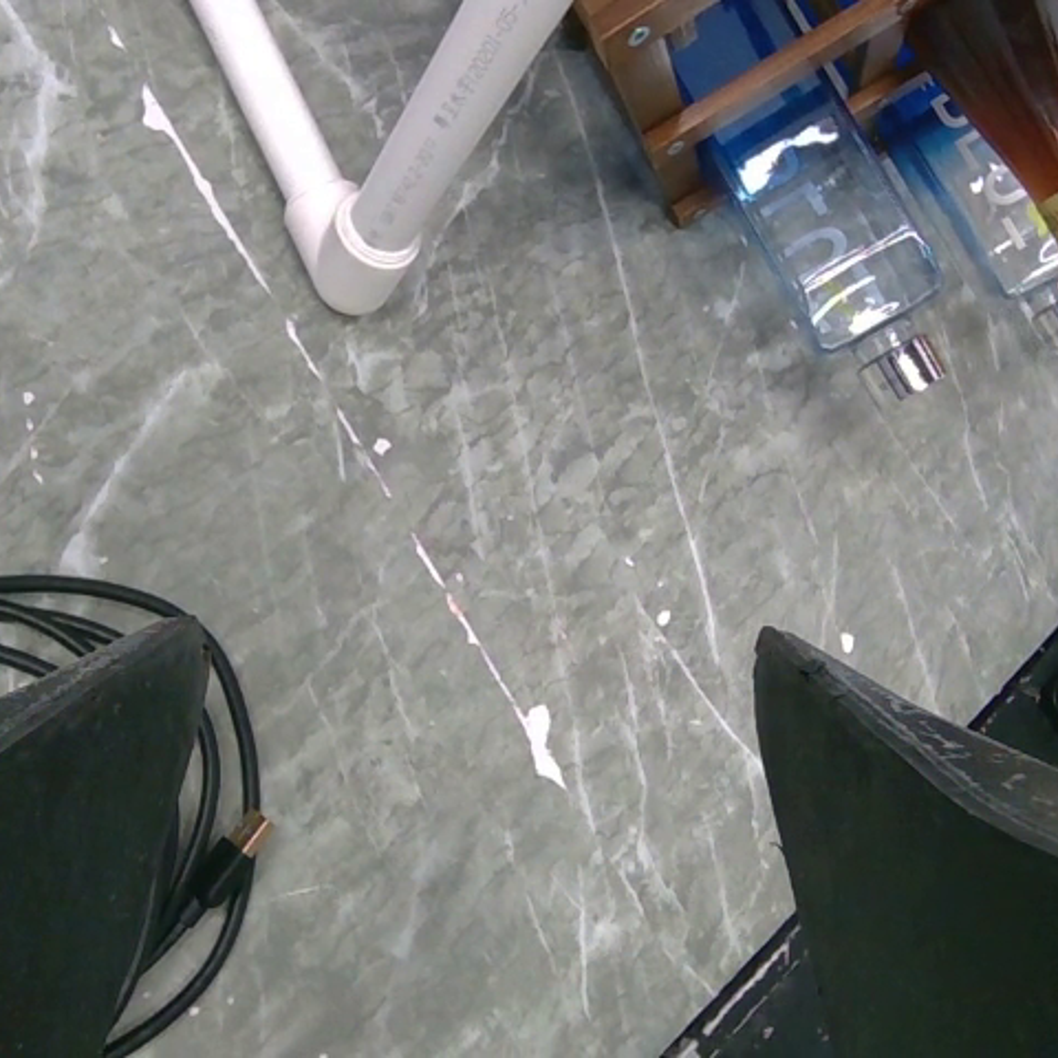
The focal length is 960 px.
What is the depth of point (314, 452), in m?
0.369
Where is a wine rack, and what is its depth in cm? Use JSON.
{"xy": [671, 120], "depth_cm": 38.1}
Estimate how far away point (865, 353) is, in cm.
43.6
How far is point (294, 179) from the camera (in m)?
0.376
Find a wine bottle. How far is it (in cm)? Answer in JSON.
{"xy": [995, 49], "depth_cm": 40.6}
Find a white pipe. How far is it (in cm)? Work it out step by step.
Pixel: (494, 65)
Opposite edges: (416, 88), (483, 131)
Span in the image = √((483 − 416)² + (131 − 88)²) = 80 px
Physical span ≈ 2.4 cm
Depth = focal length × physical span ÷ span in the image = 960 × 2.4 ÷ 80 = 28.8 cm
